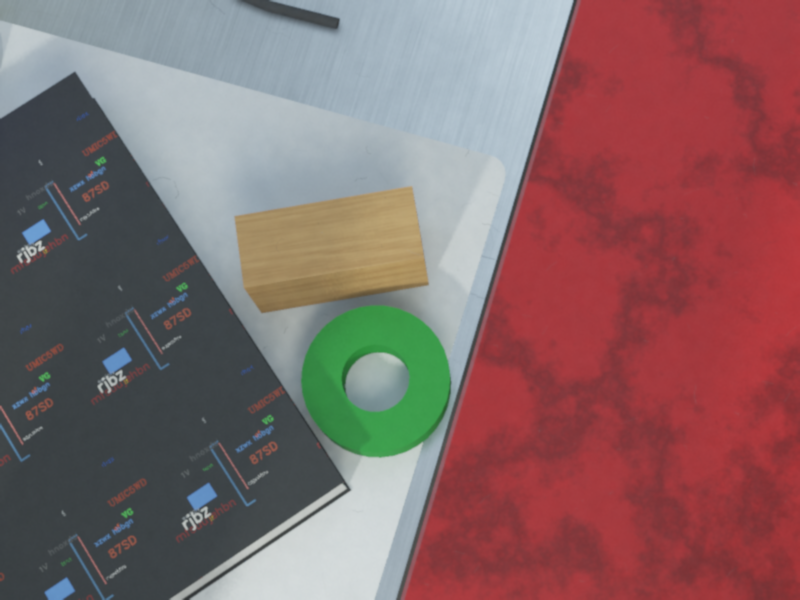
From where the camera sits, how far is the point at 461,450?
1377mm

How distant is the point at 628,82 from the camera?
145.4 cm

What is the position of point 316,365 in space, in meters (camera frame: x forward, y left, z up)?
(0.679, 0.039, -0.031)

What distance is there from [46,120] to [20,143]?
1.7cm

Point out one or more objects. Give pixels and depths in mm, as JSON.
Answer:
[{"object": "block", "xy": [331, 250], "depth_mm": 658}]

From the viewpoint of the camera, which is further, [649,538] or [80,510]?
[649,538]

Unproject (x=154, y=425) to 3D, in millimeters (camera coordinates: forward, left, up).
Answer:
(660, 113, -58)

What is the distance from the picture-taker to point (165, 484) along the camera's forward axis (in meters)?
0.653

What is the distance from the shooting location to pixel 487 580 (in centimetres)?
134.7

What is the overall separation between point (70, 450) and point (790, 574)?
0.864 meters

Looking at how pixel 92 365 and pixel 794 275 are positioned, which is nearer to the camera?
pixel 92 365

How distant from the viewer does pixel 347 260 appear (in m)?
0.656

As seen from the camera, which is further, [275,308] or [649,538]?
[649,538]

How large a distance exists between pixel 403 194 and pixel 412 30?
0.385ft

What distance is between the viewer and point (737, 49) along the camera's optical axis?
145.5 cm

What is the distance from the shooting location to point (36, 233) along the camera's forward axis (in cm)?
68.6

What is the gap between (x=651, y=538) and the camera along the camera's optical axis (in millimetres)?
1346

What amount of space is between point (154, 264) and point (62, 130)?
8.3cm
